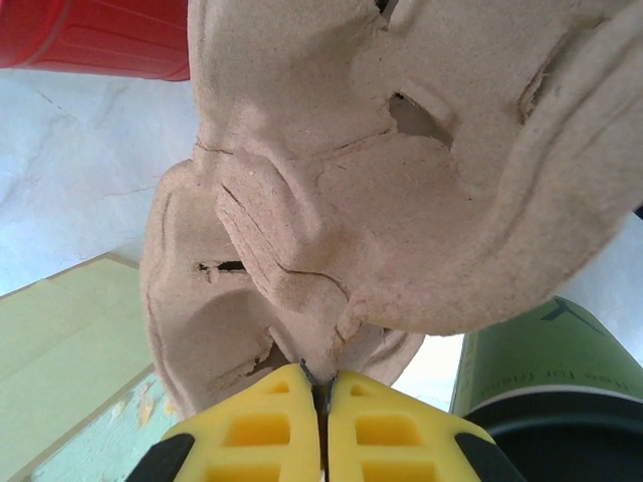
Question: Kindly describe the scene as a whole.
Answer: A bent and torn brown object fills much of the view, with the yellow fingers of a gripper meeting at its lower edge. A red ribbed object is at the upper left, a pale green flat-sided item is at the lower left, and a green and black rounded object is at the lower right. The surface beneath them is pale with faint grey marbling.

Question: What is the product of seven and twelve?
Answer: The product of seven and twelve is eighty-four.

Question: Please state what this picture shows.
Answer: The picture shows a yellow gripper at the edge of a crumpled, torn brown moulded pulp object, with several other items around it on a pale surface.

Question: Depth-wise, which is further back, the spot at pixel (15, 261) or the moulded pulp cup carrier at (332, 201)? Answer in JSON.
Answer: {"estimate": "spot at pixel (15, 261)"}

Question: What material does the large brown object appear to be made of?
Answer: It appears to be made of moulded paper pulp.

